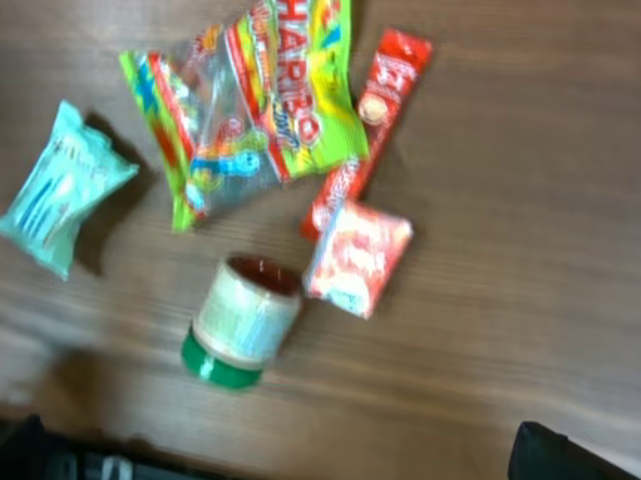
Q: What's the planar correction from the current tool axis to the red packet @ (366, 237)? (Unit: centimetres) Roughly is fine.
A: Right: 6 centimetres; down: 5 centimetres
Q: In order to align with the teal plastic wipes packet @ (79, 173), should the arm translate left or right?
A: Left
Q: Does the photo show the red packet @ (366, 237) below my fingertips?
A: No
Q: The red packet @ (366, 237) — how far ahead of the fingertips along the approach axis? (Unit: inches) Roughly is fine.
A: 10 inches
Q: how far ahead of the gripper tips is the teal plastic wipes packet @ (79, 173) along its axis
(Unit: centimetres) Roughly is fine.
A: 29 centimetres
